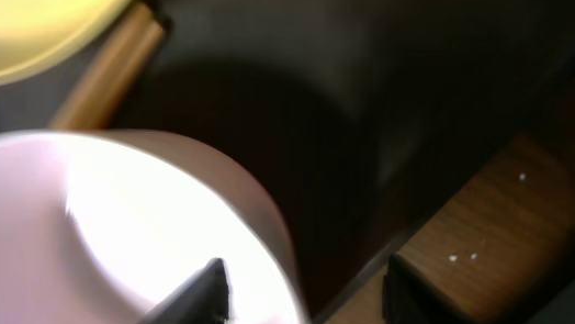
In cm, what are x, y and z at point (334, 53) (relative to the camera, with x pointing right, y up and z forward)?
(1.5, 3.5, 11.3)

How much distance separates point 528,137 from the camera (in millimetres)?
112

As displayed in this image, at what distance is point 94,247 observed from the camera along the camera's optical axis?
0.14 metres

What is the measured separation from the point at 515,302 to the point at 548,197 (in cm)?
4.3

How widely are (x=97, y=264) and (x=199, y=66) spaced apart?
91 millimetres

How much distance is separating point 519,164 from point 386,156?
4.3 centimetres

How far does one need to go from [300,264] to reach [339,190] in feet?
0.11

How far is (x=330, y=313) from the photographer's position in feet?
0.47

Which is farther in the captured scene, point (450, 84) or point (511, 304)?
point (511, 304)

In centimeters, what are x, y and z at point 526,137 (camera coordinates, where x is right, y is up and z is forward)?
(7.7, 0.8, 11.2)

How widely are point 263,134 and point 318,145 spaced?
19 mm

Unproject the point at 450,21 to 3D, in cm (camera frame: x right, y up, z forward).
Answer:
(4.9, 4.3, 10.5)

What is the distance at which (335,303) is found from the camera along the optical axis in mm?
141

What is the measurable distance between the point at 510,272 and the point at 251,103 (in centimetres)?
11.1

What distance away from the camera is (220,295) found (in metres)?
0.09

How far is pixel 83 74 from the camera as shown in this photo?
0.13 metres

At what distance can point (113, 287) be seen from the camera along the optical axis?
147 millimetres

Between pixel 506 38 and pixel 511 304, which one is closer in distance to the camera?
pixel 506 38

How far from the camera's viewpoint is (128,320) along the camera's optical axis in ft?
0.48

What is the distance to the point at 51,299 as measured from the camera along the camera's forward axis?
0.13 metres
